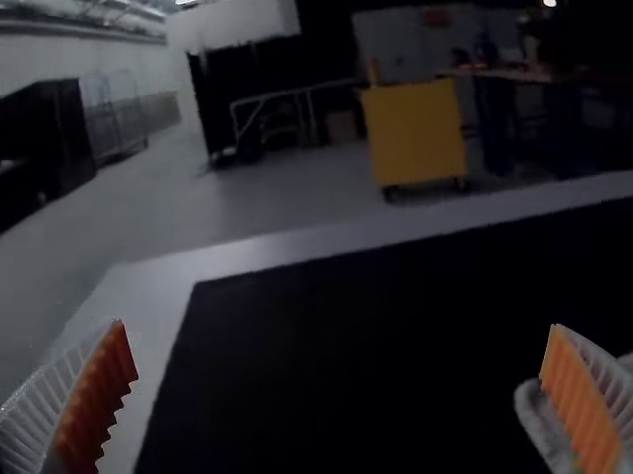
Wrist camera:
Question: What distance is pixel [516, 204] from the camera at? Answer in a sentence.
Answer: I'd say 1111 mm.

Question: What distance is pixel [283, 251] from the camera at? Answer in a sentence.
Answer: I'd say 1083 mm.

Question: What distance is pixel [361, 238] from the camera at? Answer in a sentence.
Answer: I'd say 1069 mm.

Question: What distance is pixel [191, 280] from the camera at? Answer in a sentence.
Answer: I'd say 997 mm.

